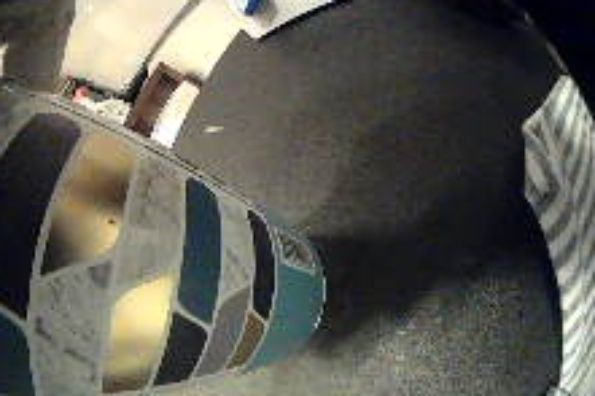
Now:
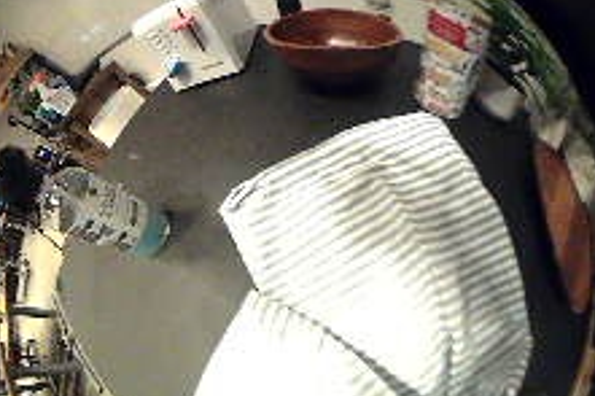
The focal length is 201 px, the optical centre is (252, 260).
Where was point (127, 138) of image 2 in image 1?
[197, 115]
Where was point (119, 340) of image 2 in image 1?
out of view
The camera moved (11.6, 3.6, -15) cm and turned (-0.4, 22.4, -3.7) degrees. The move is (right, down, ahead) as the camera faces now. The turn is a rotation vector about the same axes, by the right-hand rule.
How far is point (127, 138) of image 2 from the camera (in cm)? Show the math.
Match in image 1: (197, 115)
Lens distortion: too large to triangulate
Depth: about 37.4 cm
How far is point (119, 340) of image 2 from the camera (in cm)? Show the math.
Match in image 1: out of view, so can't triangulate
Depth: about 26.8 cm
